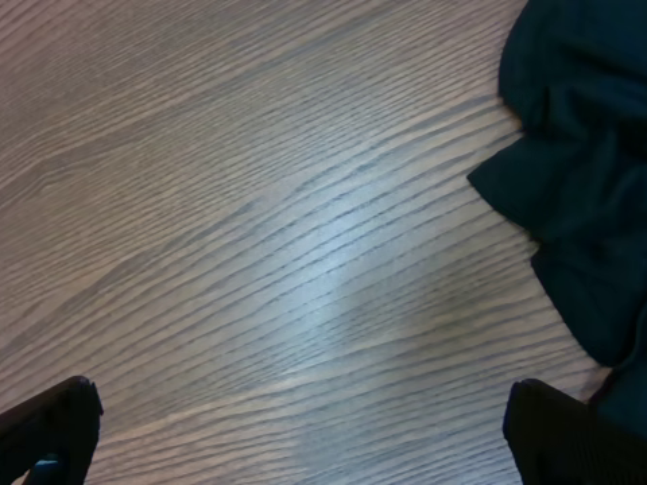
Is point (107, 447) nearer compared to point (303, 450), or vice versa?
point (303, 450)

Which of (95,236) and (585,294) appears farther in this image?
(95,236)

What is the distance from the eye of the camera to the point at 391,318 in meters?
0.295

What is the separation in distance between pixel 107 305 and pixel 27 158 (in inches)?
5.43

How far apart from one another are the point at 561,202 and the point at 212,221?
0.744ft

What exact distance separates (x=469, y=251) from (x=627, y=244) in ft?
0.277

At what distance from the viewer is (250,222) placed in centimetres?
31.1

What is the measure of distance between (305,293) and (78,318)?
0.182 meters

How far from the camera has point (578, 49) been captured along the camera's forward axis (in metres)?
0.259

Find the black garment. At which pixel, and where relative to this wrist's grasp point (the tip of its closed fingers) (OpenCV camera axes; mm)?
(630, 175), offset (172, -71, 150)

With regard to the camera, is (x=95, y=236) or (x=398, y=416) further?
(x=95, y=236)

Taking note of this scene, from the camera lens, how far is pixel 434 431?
0.290 meters

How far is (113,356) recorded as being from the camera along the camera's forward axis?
0.327 m

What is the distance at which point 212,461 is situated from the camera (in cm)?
31.4

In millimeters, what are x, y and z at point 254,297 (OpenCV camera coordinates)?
(-50, 39, 310)

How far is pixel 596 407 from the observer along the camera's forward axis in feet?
0.872

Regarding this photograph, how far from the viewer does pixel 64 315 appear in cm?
33.4

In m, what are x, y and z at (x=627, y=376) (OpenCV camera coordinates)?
(0.172, 0.076, 0.254)
